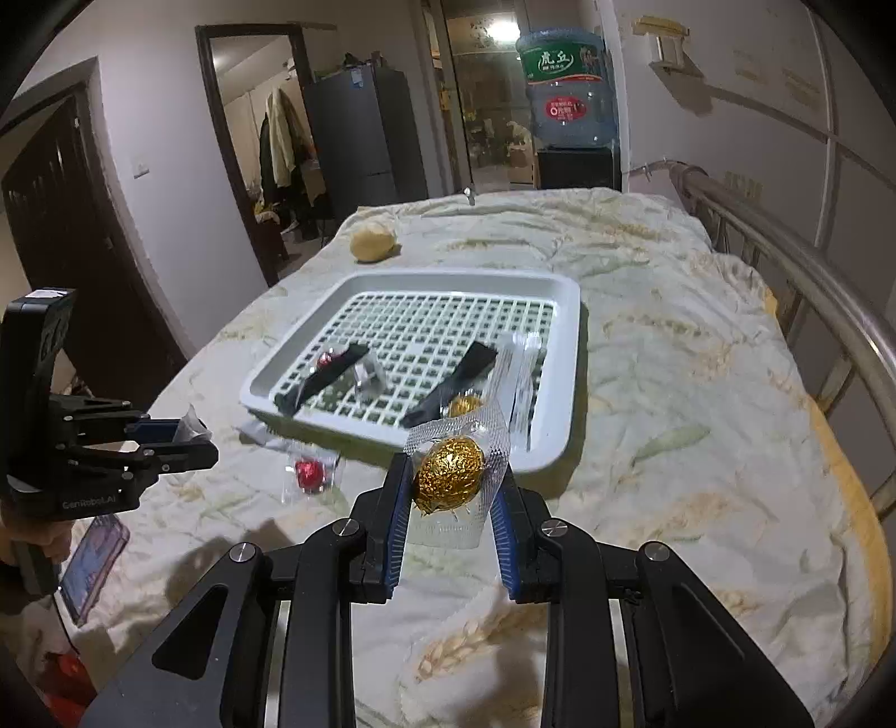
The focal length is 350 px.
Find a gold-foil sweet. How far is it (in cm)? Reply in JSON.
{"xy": [449, 474], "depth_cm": 11.1}
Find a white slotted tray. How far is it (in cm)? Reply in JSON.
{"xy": [421, 320], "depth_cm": 39.4}
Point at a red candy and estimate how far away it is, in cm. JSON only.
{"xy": [309, 471], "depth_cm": 25.1}
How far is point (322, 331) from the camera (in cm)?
41.1
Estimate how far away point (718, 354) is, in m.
0.271
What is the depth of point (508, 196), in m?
0.633
